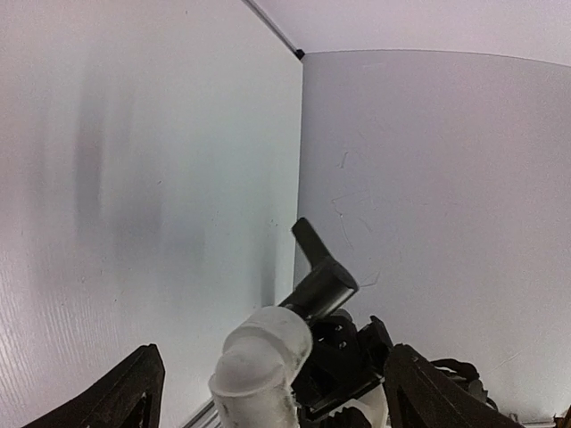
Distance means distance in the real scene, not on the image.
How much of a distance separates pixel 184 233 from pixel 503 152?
0.723m

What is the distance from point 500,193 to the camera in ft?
1.978

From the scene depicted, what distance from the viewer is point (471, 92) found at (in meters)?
0.611

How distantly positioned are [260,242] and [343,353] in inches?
15.37

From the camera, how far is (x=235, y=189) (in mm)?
489

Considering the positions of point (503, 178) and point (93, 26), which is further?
point (503, 178)

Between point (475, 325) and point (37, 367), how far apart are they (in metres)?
0.870

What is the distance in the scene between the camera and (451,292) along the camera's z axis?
0.663 meters

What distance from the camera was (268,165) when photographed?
1.969 ft

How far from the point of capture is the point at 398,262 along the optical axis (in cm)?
71.6

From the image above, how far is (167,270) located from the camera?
35.2cm

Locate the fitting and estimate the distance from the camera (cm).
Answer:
[263,366], 11.0 cm

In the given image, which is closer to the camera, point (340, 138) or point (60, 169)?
point (60, 169)

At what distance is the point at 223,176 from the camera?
45.5 cm

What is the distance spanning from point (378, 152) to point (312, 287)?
2.021ft

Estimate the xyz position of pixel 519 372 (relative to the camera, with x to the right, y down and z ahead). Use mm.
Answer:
(677, 459, 576)

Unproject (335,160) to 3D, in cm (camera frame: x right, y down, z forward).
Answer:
(14.8, -12.2, 76.1)
